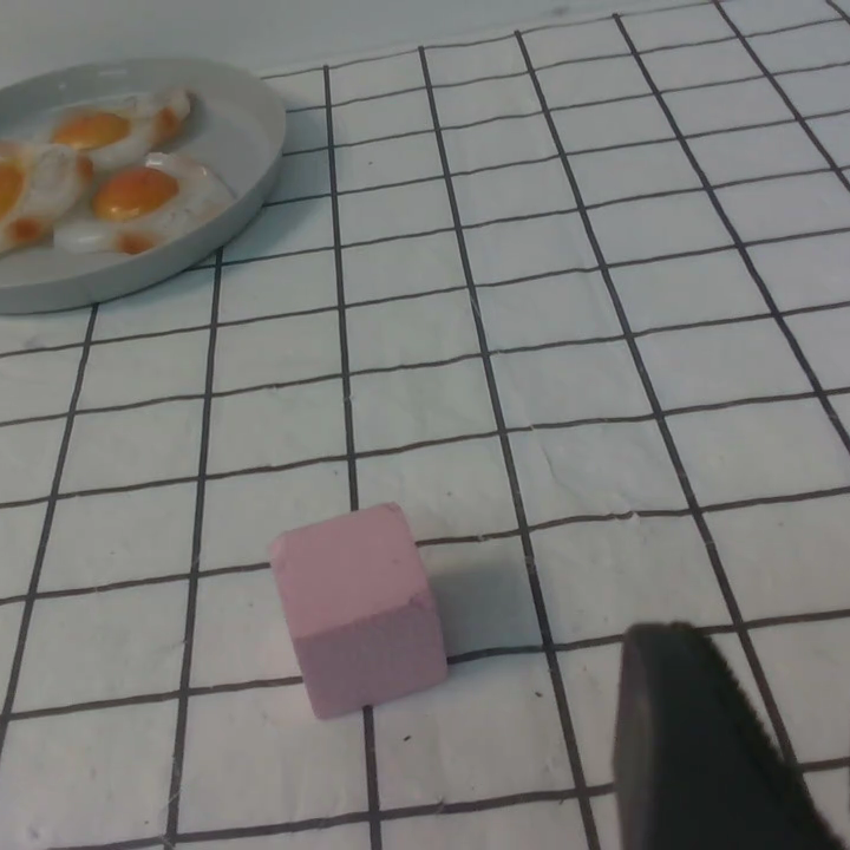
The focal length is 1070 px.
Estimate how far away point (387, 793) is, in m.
0.253
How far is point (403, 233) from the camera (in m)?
0.423
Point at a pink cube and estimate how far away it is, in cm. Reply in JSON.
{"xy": [348, 574], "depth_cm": 25.7}
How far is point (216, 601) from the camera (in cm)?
30.3
